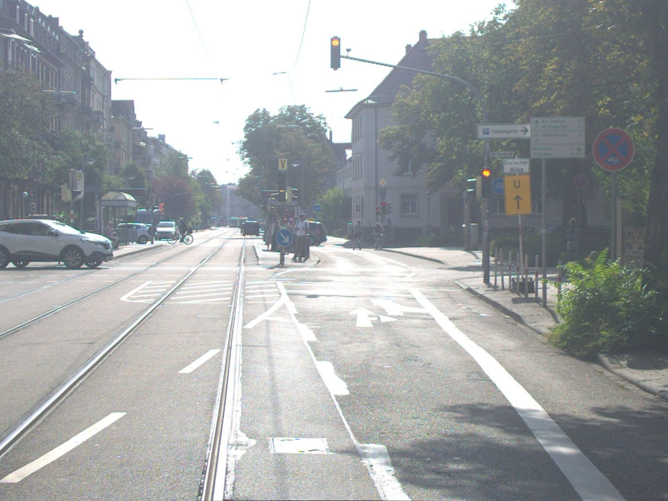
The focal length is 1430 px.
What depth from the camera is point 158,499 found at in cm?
780

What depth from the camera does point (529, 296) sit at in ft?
98.3

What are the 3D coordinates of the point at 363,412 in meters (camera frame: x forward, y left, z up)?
(11.76, -0.24, -1.32)

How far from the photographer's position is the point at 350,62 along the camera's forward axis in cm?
3799

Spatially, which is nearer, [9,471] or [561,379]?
[9,471]

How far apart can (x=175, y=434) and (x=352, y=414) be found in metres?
1.76

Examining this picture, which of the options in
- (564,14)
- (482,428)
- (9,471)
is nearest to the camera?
(9,471)

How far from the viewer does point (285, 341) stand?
18.5m

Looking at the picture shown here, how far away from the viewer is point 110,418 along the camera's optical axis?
11.0 metres

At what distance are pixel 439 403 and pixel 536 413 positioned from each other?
1.02 m

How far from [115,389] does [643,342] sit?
23.7 feet

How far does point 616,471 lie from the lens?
9.36 m

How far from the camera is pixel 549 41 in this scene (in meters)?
46.5

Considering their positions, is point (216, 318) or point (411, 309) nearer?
point (216, 318)

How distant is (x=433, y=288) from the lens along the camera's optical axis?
35.3 metres

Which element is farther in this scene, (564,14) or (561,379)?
(564,14)

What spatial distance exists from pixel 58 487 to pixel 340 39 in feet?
101

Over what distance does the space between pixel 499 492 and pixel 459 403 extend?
411cm

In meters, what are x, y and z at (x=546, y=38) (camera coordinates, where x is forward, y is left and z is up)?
(55.89, -8.29, 8.23)

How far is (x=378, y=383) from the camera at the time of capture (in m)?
14.0

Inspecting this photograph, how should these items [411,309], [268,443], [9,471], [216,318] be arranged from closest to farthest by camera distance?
[9,471] → [268,443] → [216,318] → [411,309]

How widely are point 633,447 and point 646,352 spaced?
697 cm

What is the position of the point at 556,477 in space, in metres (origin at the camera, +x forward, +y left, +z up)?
(8.98, -1.39, -1.41)
